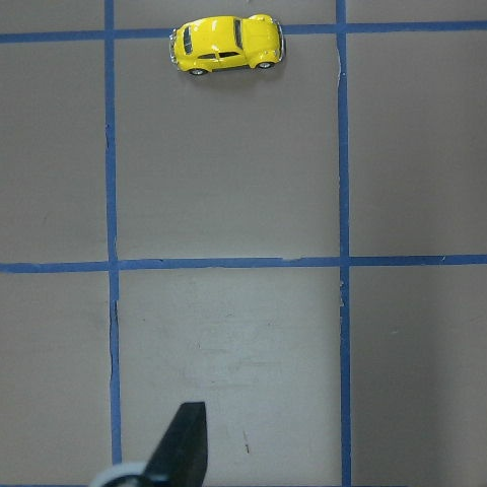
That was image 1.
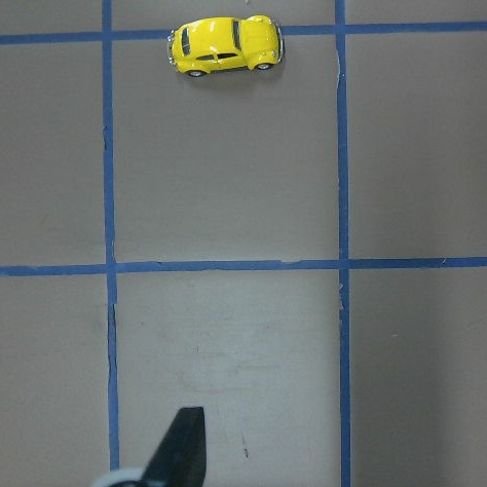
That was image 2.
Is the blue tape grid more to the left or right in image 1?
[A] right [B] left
B
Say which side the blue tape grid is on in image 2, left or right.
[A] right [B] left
A
